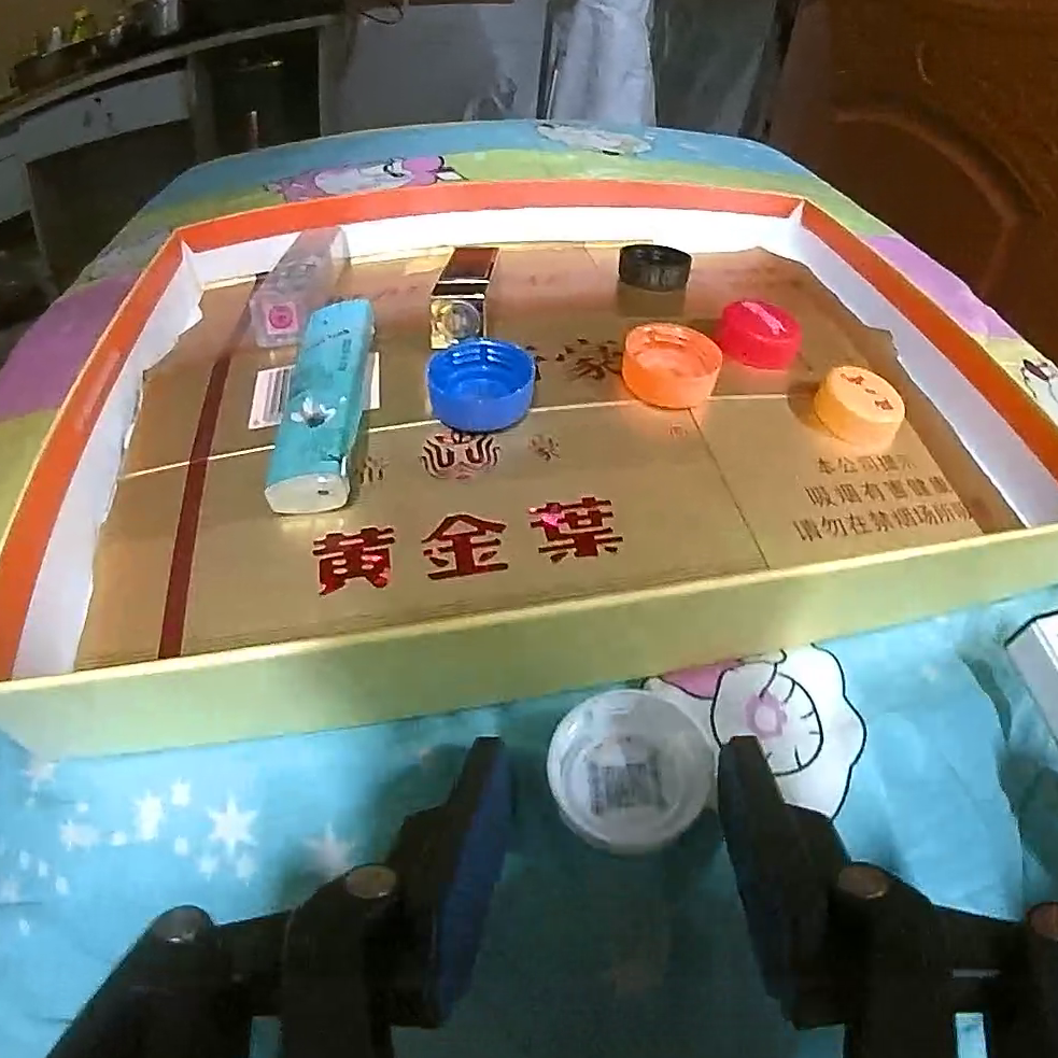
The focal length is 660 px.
### Is the white cap at [630, 762] narrow enough to fit between fingers that open to 1.7 cm?
no

### in the picture, is the white cap at [630, 762] down or up relative to the blue cap at [480, 378]?
down

